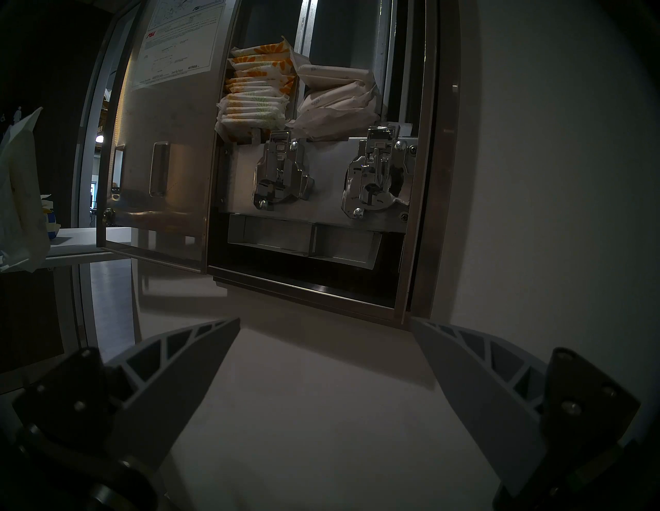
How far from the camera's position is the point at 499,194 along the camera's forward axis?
0.836 ft

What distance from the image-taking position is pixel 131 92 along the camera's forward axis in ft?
1.315

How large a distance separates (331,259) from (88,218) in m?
1.926

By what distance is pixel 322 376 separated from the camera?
0.358 m

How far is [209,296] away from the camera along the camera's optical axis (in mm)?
435

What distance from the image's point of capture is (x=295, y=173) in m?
0.295

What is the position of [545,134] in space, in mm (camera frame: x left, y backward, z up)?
(-241, -228, 131)

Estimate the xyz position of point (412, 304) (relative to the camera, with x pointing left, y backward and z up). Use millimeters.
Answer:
(-103, -294, -61)

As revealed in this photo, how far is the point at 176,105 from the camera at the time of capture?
37.1cm

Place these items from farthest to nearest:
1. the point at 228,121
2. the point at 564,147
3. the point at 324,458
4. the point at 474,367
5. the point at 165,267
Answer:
the point at 165,267
the point at 324,458
the point at 228,121
the point at 564,147
the point at 474,367

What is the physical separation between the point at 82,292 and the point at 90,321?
0.730ft

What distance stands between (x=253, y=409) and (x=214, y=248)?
29.2 centimetres

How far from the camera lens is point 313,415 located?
37.0 cm

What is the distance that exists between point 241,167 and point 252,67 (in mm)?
138

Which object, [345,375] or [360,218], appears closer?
[360,218]

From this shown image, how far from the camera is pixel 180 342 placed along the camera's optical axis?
0.080m

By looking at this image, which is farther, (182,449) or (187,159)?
(182,449)

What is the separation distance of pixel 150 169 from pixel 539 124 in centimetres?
56.4

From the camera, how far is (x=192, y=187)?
1.227ft

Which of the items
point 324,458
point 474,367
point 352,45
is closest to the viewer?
point 474,367

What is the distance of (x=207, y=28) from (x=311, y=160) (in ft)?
1.056

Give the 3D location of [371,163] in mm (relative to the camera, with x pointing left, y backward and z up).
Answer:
(-48, -255, 93)

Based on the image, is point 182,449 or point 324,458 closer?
point 324,458
